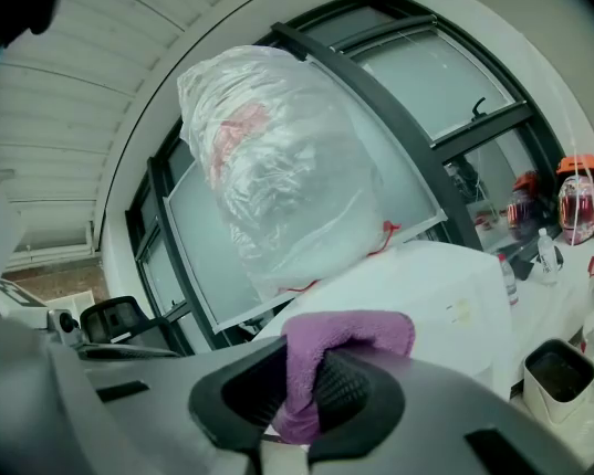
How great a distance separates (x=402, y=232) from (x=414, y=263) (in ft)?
2.06

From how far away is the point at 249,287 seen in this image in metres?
1.01

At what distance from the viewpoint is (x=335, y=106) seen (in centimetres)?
19.4

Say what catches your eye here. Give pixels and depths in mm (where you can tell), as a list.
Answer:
- purple cloth [355,329]: 73 mm
- white water dispenser [436,283]
- upturned bottle [283,172]: 172 mm

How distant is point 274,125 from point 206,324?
137.4cm

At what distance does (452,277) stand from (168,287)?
190.7 centimetres

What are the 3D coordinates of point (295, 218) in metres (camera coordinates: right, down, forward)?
(-0.001, -0.020, 0.172)

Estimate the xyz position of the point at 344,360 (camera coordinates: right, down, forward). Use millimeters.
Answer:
(22, 57, 64)

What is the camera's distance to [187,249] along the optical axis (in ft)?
4.02

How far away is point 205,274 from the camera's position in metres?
1.16

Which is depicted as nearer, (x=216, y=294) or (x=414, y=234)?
(x=414, y=234)

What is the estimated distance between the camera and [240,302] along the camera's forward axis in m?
1.04

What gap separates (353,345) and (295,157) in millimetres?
175

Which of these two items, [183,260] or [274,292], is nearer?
[274,292]

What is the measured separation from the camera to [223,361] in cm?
6.1

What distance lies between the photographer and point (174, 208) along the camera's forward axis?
1.30m

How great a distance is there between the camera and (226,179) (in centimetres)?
20.8

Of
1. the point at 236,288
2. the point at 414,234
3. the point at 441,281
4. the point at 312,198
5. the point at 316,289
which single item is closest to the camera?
the point at 441,281
